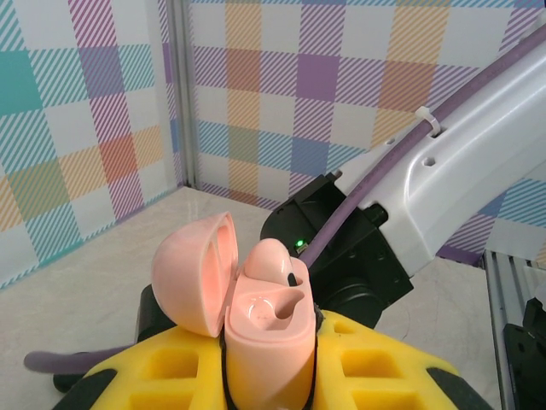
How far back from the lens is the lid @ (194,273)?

About 6.5 cm.

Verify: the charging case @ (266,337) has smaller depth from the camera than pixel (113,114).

Yes.

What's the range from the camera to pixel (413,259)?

About 17.8 cm.

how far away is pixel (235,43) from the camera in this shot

About 74.4 cm.

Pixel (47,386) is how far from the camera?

About 39.9 cm.

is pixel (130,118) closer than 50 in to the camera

Yes.

